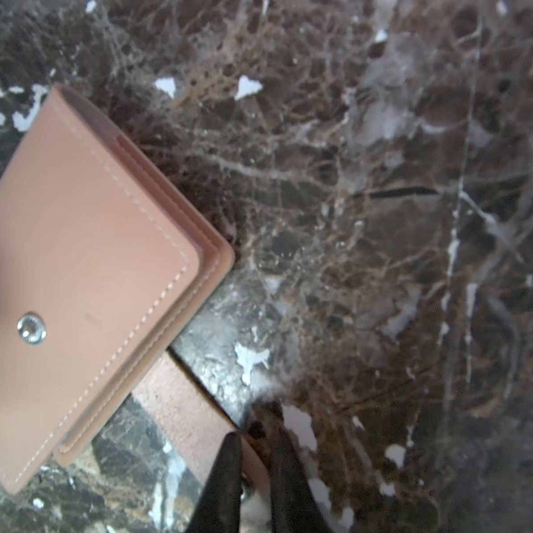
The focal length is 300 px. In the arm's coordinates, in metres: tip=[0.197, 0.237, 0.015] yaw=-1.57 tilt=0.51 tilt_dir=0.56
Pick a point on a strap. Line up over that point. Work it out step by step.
Strap: pixel (186, 405)
Going straight down, the gripper lands at: (253, 440)
Gap right in the image ≈ -0.022 m
Gap up in the image ≈ 0.009 m
Image right, in the arm's axes = (cos(yaw), sin(yaw)) = (cos(-1.57), sin(-1.57)) = (0.001, -1.000)
Image up, in the arm's axes = (-sin(yaw), cos(yaw)) = (1.000, 0.001)
Move = gap right × image right + gap up × image up = -0.022 × (0.001, -1.000) + 0.009 × (1.000, 0.001) = (0.009, 0.022) m
Target = tip + move = (0.197, 0.237) + (0.009, 0.022) = (0.206, 0.259) m
Distance to move = √(0.009² + 0.022²) = 0.024 m
Already lined up (within 0.02 m)? 0.024 ≥ 0.02, so no
